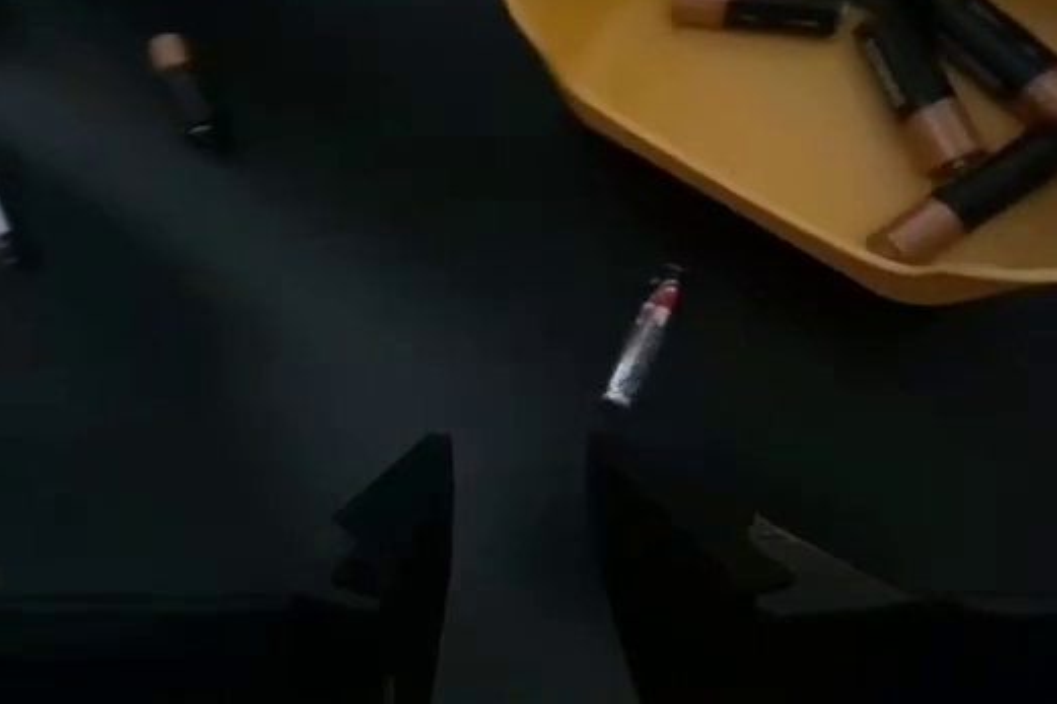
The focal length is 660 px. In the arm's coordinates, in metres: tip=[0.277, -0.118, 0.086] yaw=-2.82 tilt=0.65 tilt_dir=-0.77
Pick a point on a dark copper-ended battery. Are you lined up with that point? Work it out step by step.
Dark copper-ended battery: pixel (942, 136)
Where the gripper would land if lowered straight down: (590, 467)
Gap right in the image ≈ 0.097 m
Gap up in the image ≈ 0.086 m
Image right, in the arm's axes = (cos(yaw), sin(yaw)) = (cos(-2.82), sin(-2.82)) = (-0.949, -0.316)
Image up, in the arm's axes = (-sin(yaw), cos(yaw)) = (0.316, -0.949)
Move = gap right × image right + gap up × image up = 0.097 × (-0.949, -0.316) + 0.086 × (0.316, -0.949) = (-0.065, -0.112) m
New position = tip + move = (0.277, -0.118) + (-0.065, -0.112) = (0.212, -0.230) m
Length of the move = √((-0.065)² + (-0.112)²) = 0.129 m
Lined up (within 0.02 m)? 0.129 ≥ 0.02, so no
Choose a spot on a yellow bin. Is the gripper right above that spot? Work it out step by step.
Yellow bin: pixel (753, 112)
Where the gripper would land if lowered straight down: (590, 467)
Gap right in the image ≈ 0.054 m
Gap up in the image ≈ 0.104 m
Image right, in the arm's axes = (cos(yaw), sin(yaw)) = (cos(-2.82), sin(-2.82)) = (-0.949, -0.316)
Image up, in the arm's axes = (-sin(yaw), cos(yaw)) = (0.316, -0.949)
Move = gap right × image right + gap up × image up = 0.054 × (-0.949, -0.316) + 0.104 × (0.316, -0.949) = (-0.018, -0.116) m
New position = tip + move = (0.277, -0.118) + (-0.018, -0.116) = (0.259, -0.234) m
Length of the move = √((-0.018)² + (-0.116)²) = 0.117 m
Lined up (within 0.02 m)? 0.117 ≥ 0.02, so no
